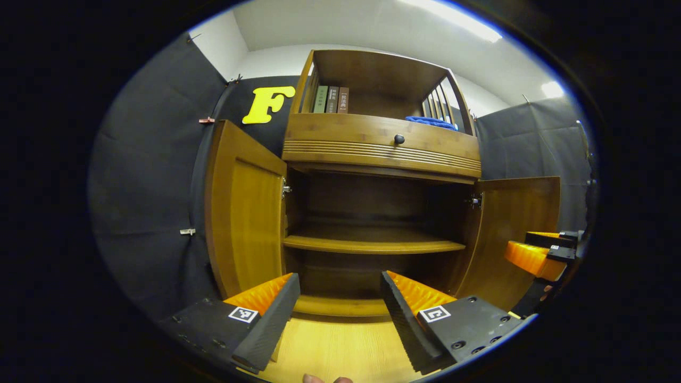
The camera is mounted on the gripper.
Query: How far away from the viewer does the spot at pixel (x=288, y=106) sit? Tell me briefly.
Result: It's 13.8 cm away.
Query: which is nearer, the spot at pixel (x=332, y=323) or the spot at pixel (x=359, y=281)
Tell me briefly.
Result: Looks like the spot at pixel (x=332, y=323).
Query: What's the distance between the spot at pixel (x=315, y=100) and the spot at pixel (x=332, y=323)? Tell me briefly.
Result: Around 19.4 cm, point to point.
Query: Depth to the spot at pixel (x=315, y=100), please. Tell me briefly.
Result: Close to 11.0 cm.
